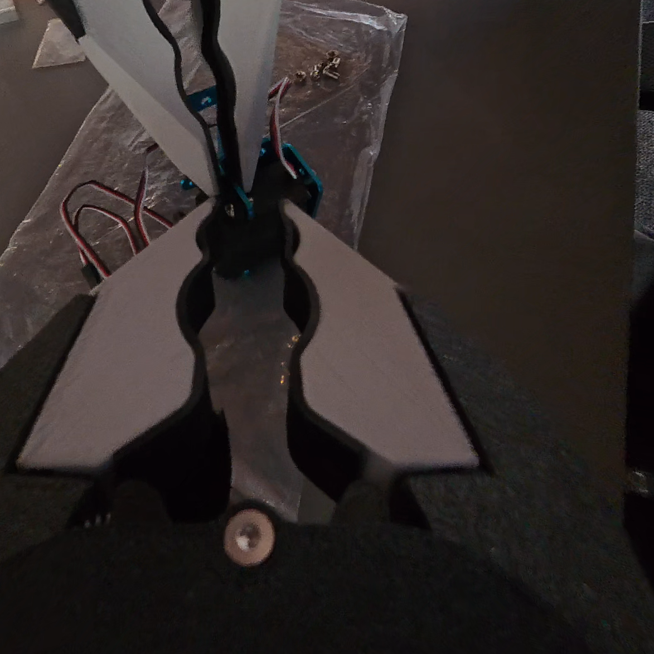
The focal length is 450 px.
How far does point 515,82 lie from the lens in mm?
232

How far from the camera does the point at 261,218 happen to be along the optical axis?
6.07 inches

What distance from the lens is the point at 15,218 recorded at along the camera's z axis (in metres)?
0.213

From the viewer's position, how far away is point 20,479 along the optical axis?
6.0 cm

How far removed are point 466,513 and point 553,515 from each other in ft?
0.036

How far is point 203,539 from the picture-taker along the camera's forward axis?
55 millimetres

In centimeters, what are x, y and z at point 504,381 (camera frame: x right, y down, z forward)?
(2.8, 0.7, 8.4)

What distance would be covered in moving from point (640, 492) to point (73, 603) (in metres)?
0.295

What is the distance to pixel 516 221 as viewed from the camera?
0.205 meters

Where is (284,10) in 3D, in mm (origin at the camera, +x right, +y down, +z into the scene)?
(-28, -210, 262)

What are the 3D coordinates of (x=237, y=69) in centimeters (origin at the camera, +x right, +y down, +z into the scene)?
(-2.8, -8.1, 12.5)

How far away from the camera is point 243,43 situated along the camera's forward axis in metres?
0.123

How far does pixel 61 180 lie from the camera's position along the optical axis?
220 millimetres

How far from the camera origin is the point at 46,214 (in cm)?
21.3
